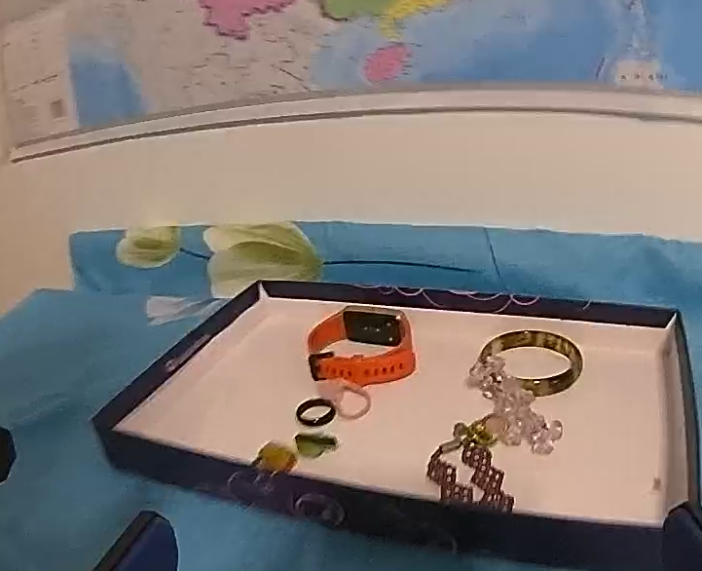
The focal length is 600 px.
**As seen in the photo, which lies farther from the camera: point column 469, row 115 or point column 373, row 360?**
point column 469, row 115

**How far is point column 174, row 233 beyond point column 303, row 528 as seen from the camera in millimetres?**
319

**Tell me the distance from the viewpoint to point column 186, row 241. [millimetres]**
559

